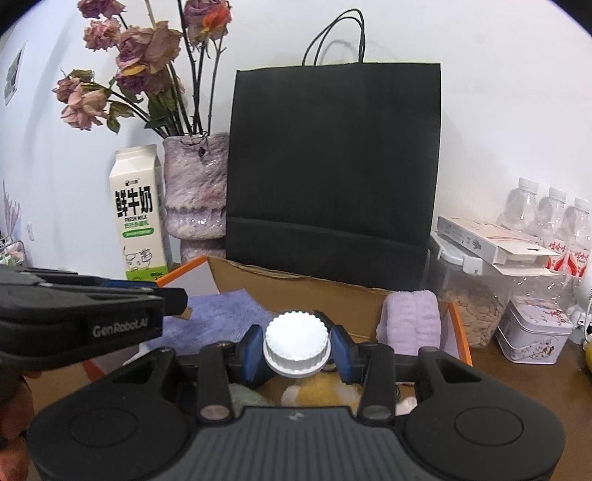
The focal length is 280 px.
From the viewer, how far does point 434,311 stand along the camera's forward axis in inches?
9.48

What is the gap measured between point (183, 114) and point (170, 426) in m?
0.38

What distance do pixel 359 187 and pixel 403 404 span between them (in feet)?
0.70

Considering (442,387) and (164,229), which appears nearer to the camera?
(442,387)

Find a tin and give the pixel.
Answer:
(533, 333)

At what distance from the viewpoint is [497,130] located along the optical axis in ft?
0.92

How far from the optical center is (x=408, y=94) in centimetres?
21.7

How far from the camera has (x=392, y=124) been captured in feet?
0.78

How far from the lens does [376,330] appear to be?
28.3cm

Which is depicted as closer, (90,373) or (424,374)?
(424,374)

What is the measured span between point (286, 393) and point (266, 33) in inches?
19.47

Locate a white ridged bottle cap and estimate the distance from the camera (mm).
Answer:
(296,340), 139 mm

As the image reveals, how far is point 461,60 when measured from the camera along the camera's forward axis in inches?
10.09

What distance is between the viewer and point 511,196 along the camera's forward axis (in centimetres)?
30.8

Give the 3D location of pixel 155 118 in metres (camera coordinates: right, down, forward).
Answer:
(-0.206, -0.215, 0.318)

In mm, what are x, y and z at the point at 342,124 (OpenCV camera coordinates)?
(47, -151, 262)

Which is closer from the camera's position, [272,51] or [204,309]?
[204,309]

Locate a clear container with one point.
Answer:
(470,303)

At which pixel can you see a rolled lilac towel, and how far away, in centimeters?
[411, 322], 23.9 centimeters

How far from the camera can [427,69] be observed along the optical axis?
7.71 inches

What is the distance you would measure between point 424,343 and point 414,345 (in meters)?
0.01

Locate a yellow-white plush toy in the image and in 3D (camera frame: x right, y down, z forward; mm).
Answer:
(318, 396), at (14, 89, 174)
